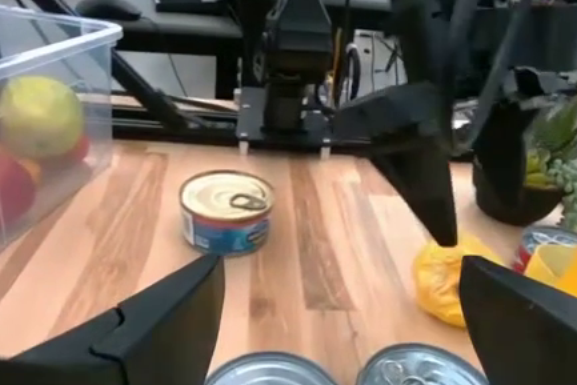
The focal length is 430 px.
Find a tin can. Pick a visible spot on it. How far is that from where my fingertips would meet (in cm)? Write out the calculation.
Where the fingertips would meet: pixel (343, 273), depth ≈ 10.9 cm
Tin can: pixel (225, 196), depth ≈ 39.0 cm
Ahead = object depth − fingertip depth = 39.0 − 10.9 = 28.1 cm
Right of the fingertips ≈ -7.9 cm
Down from the fingertips ≈ -2.1 cm
Straight-line distance = √(ahead² + right² + down²) = √(28.1² + (-7.9)² + (-2.1)²) = 29.3 cm
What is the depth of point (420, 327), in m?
0.336
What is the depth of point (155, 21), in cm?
87.9
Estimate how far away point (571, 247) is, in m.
0.327
